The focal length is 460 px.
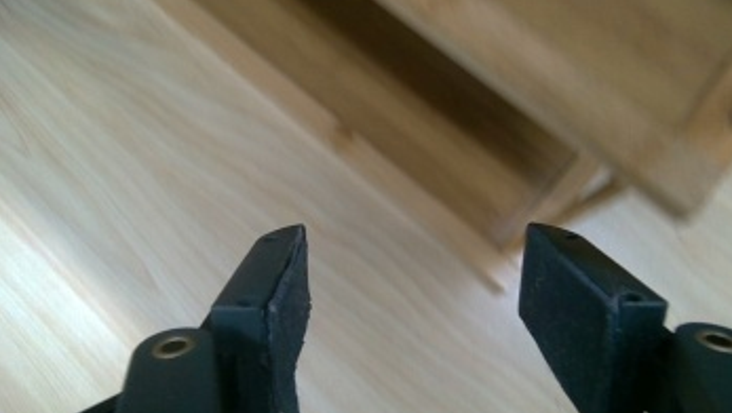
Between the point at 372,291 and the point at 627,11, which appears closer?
the point at 627,11

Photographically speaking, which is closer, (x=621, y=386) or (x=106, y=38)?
(x=621, y=386)

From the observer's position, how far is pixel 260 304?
0.071m

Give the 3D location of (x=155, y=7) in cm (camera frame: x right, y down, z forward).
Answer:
(-17.2, -16.3, 38.5)

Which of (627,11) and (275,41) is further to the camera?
(275,41)

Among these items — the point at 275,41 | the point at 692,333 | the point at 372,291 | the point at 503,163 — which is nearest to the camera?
the point at 692,333

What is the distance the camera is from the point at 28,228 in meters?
0.328

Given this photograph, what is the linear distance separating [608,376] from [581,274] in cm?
1.7

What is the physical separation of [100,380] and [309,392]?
0.450 ft

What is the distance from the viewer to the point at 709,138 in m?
0.150

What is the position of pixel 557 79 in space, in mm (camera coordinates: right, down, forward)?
(66, -44, 158)

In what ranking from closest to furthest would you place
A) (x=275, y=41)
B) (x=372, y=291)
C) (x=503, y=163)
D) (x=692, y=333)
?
(x=692, y=333), (x=372, y=291), (x=503, y=163), (x=275, y=41)

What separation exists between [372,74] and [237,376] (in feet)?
1.059

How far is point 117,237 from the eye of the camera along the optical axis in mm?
328

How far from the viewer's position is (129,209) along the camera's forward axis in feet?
1.095

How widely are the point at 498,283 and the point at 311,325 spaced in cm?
13.5

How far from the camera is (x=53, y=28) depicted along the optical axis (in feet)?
1.234

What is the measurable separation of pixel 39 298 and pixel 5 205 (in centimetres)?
7.5

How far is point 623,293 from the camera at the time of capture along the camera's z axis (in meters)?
0.070

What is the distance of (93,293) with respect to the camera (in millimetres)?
315

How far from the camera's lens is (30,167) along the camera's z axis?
0.341m

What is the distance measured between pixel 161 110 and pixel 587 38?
1.002 ft

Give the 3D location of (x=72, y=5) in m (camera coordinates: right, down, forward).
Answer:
(-0.238, -0.164, 0.383)
